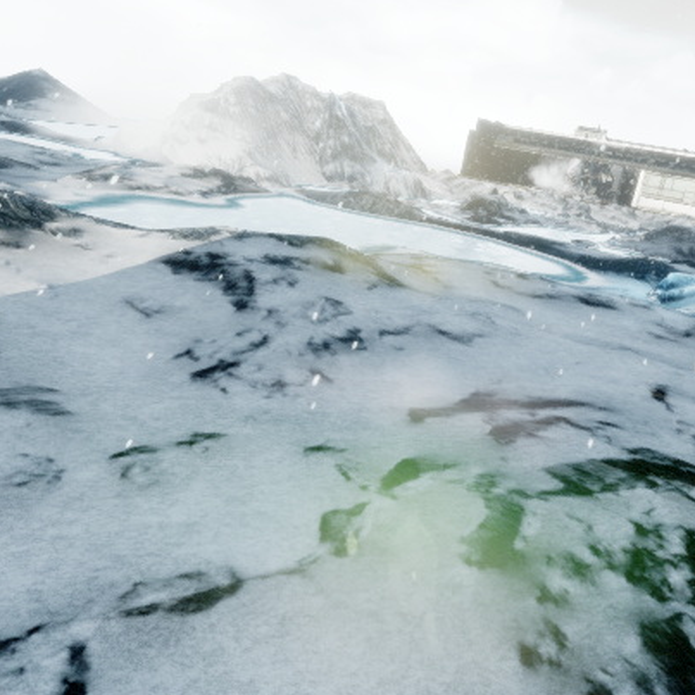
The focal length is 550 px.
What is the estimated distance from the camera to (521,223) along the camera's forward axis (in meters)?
28.2

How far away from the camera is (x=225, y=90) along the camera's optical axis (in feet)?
99.9

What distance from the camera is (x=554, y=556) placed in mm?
4182

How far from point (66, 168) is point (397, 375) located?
20.6m

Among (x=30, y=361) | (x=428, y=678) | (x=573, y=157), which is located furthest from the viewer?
(x=573, y=157)

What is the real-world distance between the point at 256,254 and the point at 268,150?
21.6 metres

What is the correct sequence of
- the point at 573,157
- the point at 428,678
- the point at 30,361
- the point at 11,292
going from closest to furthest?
the point at 428,678
the point at 30,361
the point at 11,292
the point at 573,157

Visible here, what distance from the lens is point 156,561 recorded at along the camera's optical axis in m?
4.18

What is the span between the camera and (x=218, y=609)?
151 inches

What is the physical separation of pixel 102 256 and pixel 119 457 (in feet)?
22.3

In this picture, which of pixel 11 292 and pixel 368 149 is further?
pixel 368 149

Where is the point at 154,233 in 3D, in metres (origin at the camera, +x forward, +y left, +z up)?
(12.38, 4.01, 2.47)

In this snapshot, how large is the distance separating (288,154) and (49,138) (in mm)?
13373

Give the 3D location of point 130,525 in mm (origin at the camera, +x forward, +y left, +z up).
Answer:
(4515, 1596, -1328)

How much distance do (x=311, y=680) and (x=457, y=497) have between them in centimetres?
199

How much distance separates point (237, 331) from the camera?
28.2 ft

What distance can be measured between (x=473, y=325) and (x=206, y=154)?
76.2 feet

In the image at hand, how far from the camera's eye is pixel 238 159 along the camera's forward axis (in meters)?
28.5

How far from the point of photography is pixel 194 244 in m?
12.0

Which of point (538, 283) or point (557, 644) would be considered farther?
point (538, 283)

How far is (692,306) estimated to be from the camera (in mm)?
13924

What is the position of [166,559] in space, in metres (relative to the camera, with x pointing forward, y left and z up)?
(4.19, 1.24, -1.49)

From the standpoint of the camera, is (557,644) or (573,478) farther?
(573,478)
